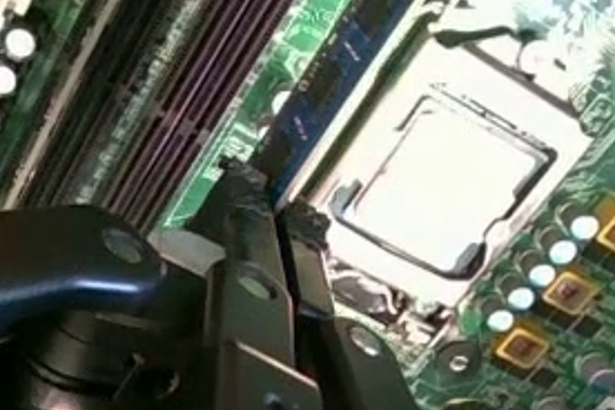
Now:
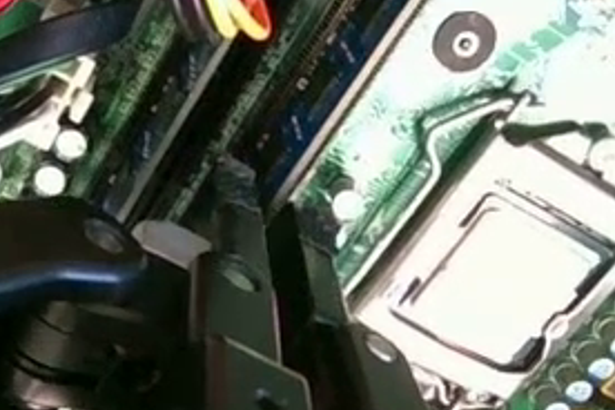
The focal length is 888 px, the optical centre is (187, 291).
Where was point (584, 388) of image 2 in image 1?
[526, 295]
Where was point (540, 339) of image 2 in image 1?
[481, 245]
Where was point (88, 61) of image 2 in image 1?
out of view
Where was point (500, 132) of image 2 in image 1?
[433, 35]
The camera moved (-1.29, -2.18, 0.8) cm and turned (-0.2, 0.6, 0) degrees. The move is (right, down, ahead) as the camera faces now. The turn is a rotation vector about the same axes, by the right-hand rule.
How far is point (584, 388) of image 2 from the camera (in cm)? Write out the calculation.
Same point in image 1: (526, 295)
Lens distortion: small
Corrected for the turn = (526, 295) rotated by (0.2, -0.6, 0) degrees = (515, 292)
Parallax in y = 292 - 388 = -96 px
Pixels from centre = 292 - 291 = 1 px
Depth = (focal length · move down - pixels from centre · move ahead) / parallax = (888 · (-2.18) - 1 · 0.8) / (-96) = (-1935.84 - 0.8) / (-96) = -1936.64 / (-96) = 20.2 cm
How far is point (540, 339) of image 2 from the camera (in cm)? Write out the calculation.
Same point in image 1: (481, 245)
Lens distortion: small
Corrected for the turn = (481, 245) rotated by (0.2, -0.6, 0) degrees = (471, 242)
Parallax in y = 242 - 339 = -97 px
Pixels from centre = 242 - 291 = -49 px
Depth = (focal length · move down - pixels from centre · move ahead) / parallax = (888 · (-2.18) - (-49) · 0.8) / (-97) = (-1935.84 - (-39.2)) / (-97) = -1896.64 / (-97) = 19.6 cm
